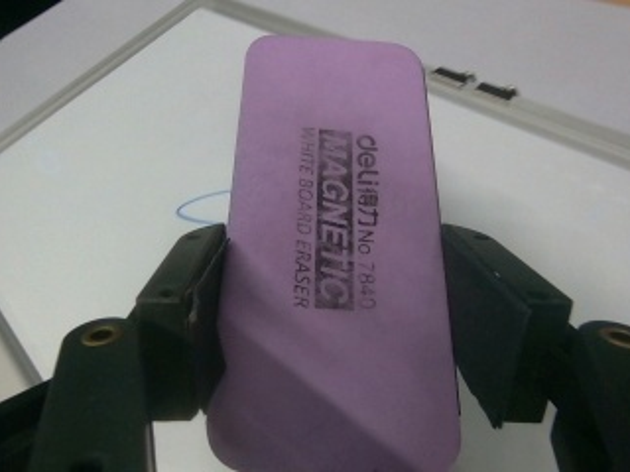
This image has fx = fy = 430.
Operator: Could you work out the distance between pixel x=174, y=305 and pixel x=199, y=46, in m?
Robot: around 0.281m
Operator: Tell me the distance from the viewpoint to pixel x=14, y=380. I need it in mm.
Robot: around 179mm
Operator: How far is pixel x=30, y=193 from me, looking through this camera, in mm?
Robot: around 249mm
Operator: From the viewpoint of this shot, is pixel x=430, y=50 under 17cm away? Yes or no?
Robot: no
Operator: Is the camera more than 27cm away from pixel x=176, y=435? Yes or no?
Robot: no
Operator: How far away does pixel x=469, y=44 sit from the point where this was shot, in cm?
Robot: around 26.2cm
